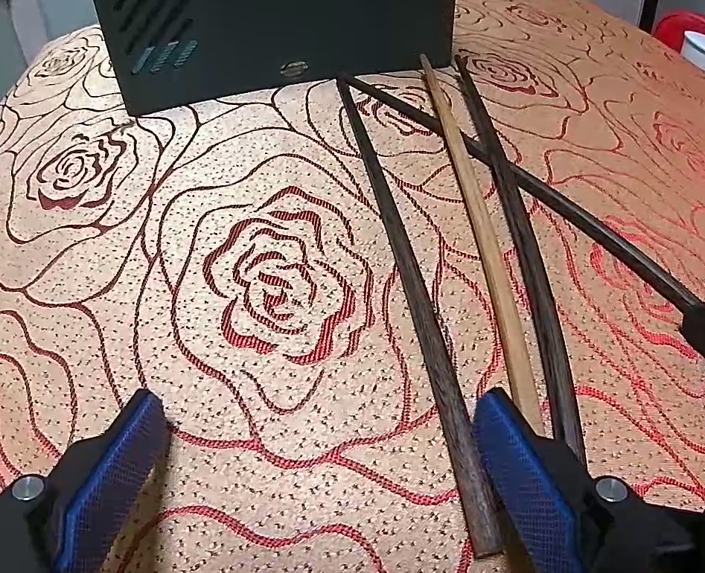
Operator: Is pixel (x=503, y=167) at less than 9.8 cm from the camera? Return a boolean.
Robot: false
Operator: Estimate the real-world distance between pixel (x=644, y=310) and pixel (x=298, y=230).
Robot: 13.4 cm
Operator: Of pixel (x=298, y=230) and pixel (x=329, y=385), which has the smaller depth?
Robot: pixel (x=329, y=385)
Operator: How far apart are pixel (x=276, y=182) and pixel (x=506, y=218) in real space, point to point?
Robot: 9.6 cm
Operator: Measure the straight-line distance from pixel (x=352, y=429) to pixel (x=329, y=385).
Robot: 1.5 cm
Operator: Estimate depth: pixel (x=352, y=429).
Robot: 12.1 cm
